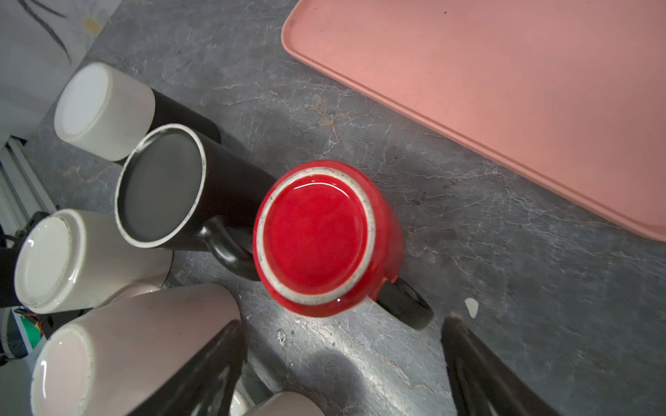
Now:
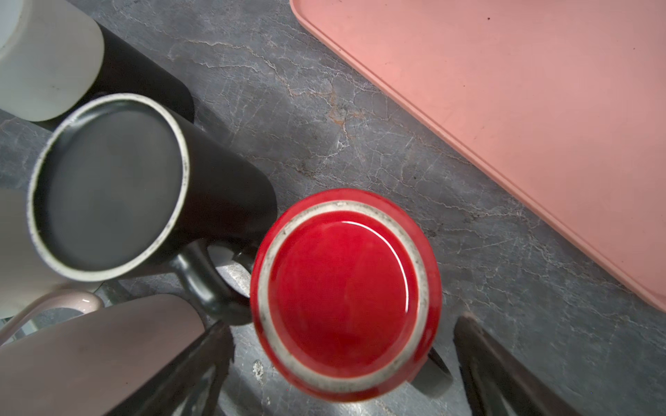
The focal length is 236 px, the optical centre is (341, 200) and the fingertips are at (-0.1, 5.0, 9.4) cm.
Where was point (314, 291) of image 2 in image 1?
[296, 236]
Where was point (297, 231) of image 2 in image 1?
[280, 195]
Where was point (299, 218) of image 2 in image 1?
[281, 186]
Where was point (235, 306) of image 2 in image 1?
[249, 264]
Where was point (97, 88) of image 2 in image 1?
[152, 131]
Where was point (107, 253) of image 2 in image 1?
[159, 228]
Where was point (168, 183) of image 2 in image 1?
[194, 177]
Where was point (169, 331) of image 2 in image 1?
[210, 306]
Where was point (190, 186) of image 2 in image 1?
[207, 175]
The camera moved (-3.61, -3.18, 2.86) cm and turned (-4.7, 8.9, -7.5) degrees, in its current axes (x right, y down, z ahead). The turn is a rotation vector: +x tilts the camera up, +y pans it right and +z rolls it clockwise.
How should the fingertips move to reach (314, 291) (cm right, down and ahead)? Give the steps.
Same point in image 1: (296, 236)
Lens distortion: small
Without the rotation = (296, 236) rotated by (4.7, -8.9, 7.5) degrees = (254, 209)
Parallax in y = 209 - 291 = -82 px
Pixels from centre = 209 - 200 = 9 px
Depth = (focal length * move down - pixels from centre * move ahead) / parallax = (236 * (-3.18) - 9 * 2.86) / (-82) = (-750.48 - 25.74) / (-82) = -776.22 / (-82) = 9.5 cm
Right of the camera ~ -1.1 cm
Down from the camera ~ 3.4 cm
From the fingertips = (right, down, depth) - fingertips = (-1.1, 3.4, 9.5) - (-0.1, 5.0, 9.4) = (-1.0, -1.6, 0.1) cm
Would the fingertips close on that exact spot? maybe
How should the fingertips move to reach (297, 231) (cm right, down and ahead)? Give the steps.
Same point in image 1: (280, 195)
Lens distortion: small
Without the rotation = (280, 195) rotated by (4.7, -8.9, 7.5) degrees = (241, 164)
Parallax in y = 164 - 231 = -67 px
Pixels from centre = 164 - 200 = -36 px
Depth = (focal length * move down - pixels from centre * move ahead) / parallax = (236 * (-3.18) - (-36) * 2.86) / (-67) = (-750.48 - (-102.96)) / (-67) = -647.52 / (-67) = 9.7 cm
Right of the camera = (x - centre x) * depth / focal length = (297 - 341) * 9.7 / 236 = -1.8 cm
Down from the camera = (y - centre y) * depth / focal length = (231 - 200) * 9.7 / 236 = 1.3 cm
From the fingertips = (right, down, depth) - fingertips = (-1.8, 1.3, 9.7) - (-0.1, 5.0, 9.4) = (-1.7, -3.7, 0.3) cm
Would the fingertips close on that exact spot? no
